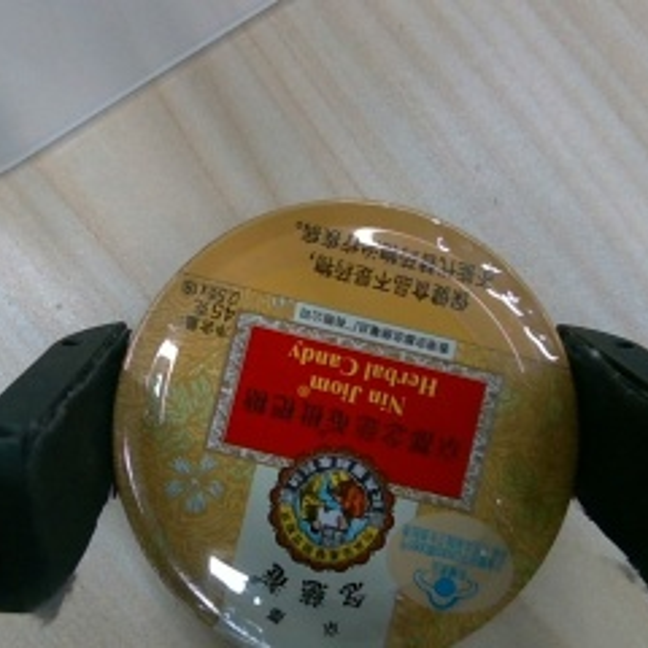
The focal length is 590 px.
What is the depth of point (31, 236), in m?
0.109
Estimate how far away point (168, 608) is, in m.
0.106
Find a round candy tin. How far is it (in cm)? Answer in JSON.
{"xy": [346, 409], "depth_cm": 7.6}
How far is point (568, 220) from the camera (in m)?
0.112
